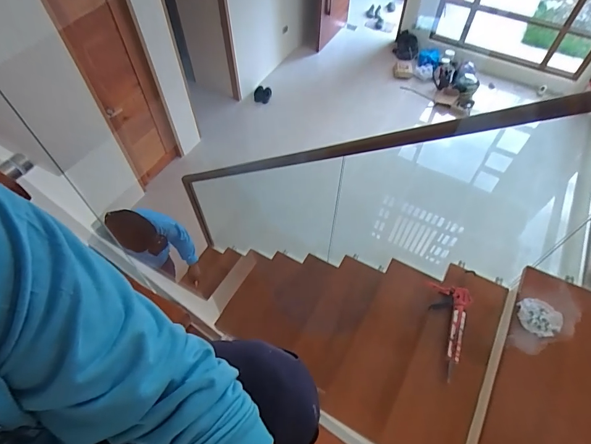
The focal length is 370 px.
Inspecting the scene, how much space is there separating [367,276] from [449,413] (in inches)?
37.79

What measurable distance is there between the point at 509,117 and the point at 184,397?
131.1 cm

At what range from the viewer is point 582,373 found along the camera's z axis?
1354 millimetres

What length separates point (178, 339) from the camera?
0.301 m

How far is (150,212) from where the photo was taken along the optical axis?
2.141 metres

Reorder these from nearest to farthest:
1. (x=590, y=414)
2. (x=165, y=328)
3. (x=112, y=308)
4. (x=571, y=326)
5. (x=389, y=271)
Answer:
1. (x=112, y=308)
2. (x=165, y=328)
3. (x=590, y=414)
4. (x=571, y=326)
5. (x=389, y=271)

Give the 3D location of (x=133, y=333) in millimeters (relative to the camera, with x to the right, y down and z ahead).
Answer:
(-114, 78, 257)

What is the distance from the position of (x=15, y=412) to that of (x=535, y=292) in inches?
72.44

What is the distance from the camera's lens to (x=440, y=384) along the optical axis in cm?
155.0

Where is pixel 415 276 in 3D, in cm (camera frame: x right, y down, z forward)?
(65.3, 29.8, 200.8)

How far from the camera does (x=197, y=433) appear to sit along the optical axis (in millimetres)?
283

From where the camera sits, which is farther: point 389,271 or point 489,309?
point 389,271

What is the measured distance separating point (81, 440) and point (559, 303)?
1.755m

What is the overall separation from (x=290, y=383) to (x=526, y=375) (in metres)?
1.429

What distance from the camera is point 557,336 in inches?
56.69

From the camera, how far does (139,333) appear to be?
261mm

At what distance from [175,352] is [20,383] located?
102 millimetres

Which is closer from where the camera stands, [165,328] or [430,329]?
[165,328]

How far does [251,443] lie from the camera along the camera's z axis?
0.977 feet

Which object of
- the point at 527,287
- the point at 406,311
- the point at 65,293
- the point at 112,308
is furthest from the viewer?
the point at 406,311

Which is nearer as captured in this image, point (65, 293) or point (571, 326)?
point (65, 293)

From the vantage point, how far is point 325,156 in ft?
5.916

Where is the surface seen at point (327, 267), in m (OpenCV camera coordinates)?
(0.222, 0.314, 2.543)
